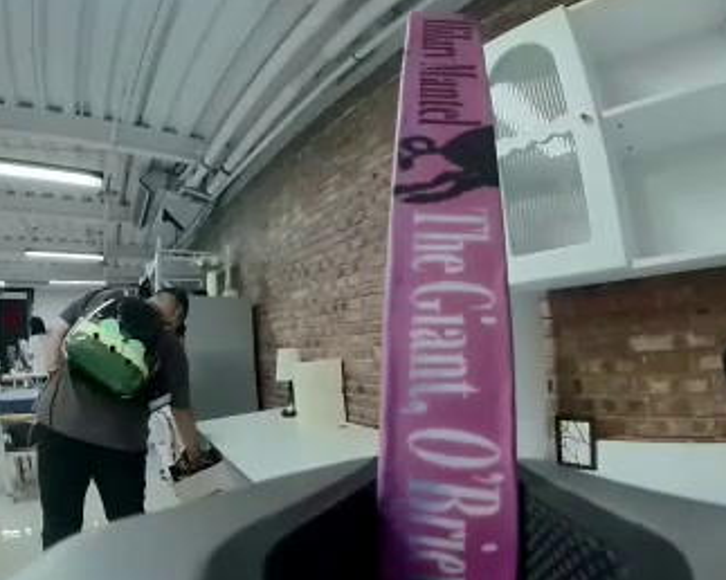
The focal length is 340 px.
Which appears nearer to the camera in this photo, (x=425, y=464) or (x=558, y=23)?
(x=425, y=464)

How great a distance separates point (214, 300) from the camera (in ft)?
7.57

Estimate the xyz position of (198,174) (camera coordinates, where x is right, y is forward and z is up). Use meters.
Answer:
(-1.310, 2.571, 0.899)

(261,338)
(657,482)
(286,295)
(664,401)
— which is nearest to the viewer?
(657,482)

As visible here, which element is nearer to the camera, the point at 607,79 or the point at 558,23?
the point at 558,23

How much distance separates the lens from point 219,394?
86.37 inches

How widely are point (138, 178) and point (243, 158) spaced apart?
1373mm

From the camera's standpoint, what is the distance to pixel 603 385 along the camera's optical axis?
30.09 inches

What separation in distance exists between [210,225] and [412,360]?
4.09 meters

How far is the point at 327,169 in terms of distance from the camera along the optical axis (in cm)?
186.8

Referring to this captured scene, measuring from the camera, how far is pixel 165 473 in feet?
4.74

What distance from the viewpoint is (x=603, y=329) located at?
0.78m

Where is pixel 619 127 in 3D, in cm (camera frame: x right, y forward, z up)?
(53.0, 55.3, 35.9)

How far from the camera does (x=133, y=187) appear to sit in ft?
11.01

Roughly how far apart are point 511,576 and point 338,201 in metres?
1.78

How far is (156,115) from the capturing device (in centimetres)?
237.2

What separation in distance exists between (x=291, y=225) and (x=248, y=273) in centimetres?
74.4

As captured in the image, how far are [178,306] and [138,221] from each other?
8.589ft

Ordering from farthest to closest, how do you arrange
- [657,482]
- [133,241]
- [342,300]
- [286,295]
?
[133,241] > [286,295] > [342,300] > [657,482]

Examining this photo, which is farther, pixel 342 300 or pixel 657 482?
pixel 342 300

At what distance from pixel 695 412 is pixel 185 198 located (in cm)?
374.5

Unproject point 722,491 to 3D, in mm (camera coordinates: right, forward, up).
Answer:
(723, 395, -432)

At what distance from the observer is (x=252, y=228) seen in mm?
2661
